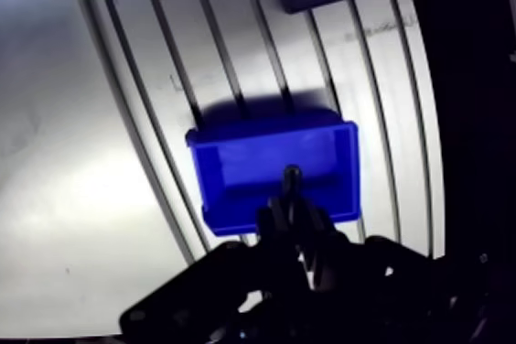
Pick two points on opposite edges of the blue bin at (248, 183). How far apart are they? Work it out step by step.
Real span ≈ 16.8 cm
Edges: (200, 183), (359, 162)
Apparent span = √((359 - 200)² + (183 - 162)²) = 160 px
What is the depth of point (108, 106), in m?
0.379
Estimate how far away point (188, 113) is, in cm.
38.8
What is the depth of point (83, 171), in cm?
41.2
